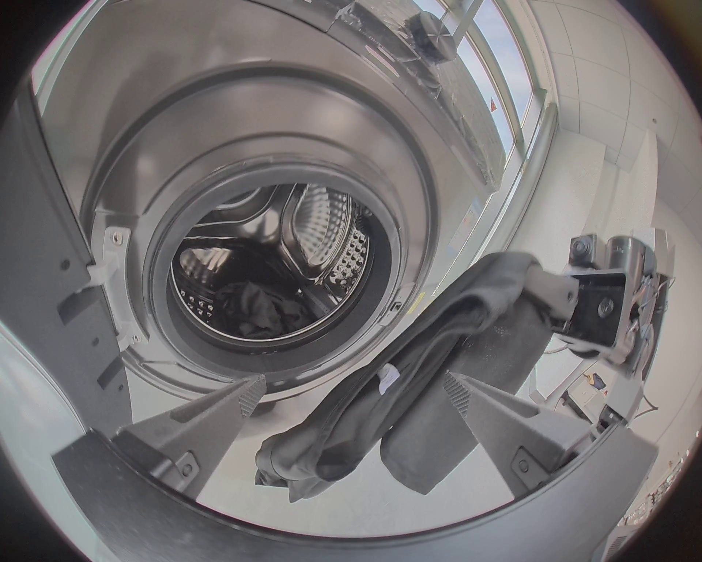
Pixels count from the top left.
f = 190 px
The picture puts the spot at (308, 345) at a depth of 35.0 centimeters.
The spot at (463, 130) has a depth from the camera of 17.4 centimeters.
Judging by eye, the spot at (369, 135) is 14.7 centimeters from the camera.
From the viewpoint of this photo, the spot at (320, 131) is 12.8 centimeters away.
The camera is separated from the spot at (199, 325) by 23.0 centimeters.
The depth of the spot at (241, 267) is 43.4 centimeters.
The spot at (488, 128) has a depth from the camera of 20.0 centimeters.
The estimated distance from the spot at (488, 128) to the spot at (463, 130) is 9.2 centimeters.
